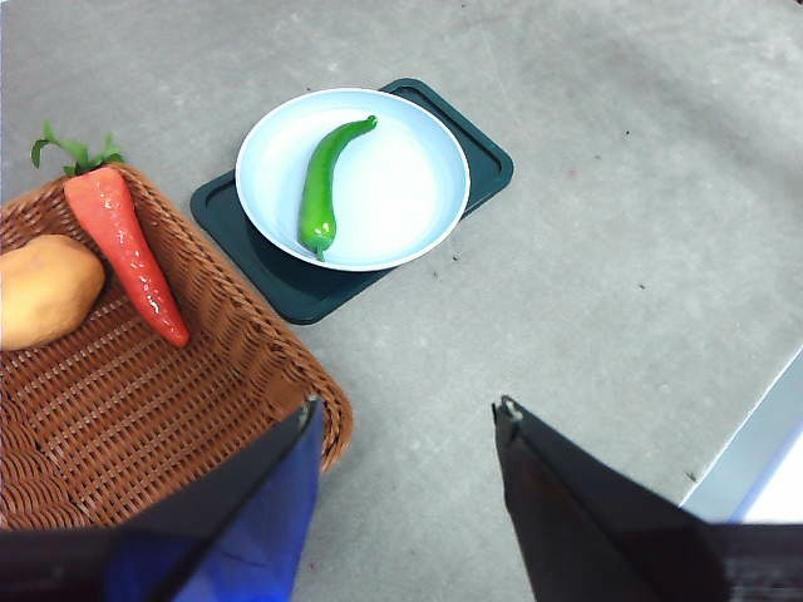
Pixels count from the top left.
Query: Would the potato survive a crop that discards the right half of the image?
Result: yes
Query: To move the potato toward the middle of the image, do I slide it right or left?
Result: right
